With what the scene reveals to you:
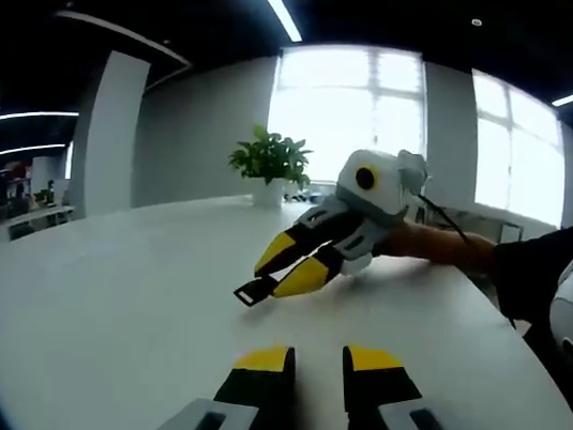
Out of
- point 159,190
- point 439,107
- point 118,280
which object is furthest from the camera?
point 159,190

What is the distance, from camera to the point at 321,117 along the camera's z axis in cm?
257.1

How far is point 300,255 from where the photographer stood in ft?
0.70

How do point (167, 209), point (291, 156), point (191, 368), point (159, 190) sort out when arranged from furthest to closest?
1. point (159, 190)
2. point (291, 156)
3. point (167, 209)
4. point (191, 368)

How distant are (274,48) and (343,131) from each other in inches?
61.83

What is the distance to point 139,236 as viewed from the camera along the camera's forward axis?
0.42 metres

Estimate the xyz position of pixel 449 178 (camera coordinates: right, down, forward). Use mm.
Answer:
(1793, -471, 2050)

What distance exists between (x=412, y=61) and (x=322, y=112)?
145.1 cm

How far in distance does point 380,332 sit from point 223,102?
3293 mm

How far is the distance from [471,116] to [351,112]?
4.983ft

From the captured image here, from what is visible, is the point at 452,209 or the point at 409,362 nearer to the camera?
the point at 409,362

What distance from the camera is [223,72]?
9.122 ft

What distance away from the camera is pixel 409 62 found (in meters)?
2.12

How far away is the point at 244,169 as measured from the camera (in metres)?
1.13

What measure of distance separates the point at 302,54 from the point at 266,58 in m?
0.50

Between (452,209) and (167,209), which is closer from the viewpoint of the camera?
(167,209)

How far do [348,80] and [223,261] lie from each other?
287.2 centimetres

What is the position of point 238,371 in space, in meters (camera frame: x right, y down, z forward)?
(-0.018, 0.051, 0.061)

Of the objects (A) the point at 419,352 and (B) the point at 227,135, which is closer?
(A) the point at 419,352

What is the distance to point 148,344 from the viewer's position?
0.12 m

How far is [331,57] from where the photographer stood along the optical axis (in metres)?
2.44

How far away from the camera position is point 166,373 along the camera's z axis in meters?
0.09

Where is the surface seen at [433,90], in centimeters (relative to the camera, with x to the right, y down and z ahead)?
(166.8, -156.6, 199.5)
